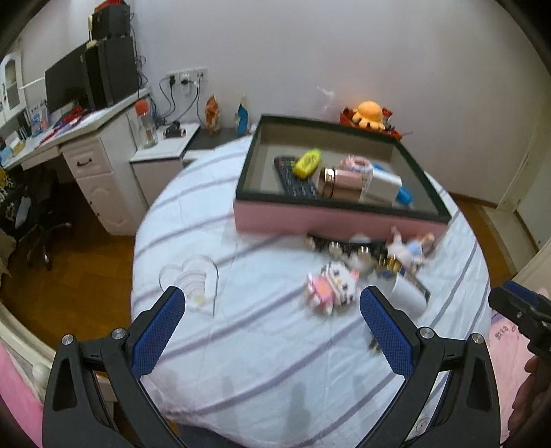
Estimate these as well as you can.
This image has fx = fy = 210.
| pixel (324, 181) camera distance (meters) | 0.257 |
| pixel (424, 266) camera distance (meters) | 0.224 |
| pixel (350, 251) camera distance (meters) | 0.211 |
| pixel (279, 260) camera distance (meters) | 0.225 |
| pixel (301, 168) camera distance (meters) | 0.283 |
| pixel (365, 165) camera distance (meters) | 0.320 |
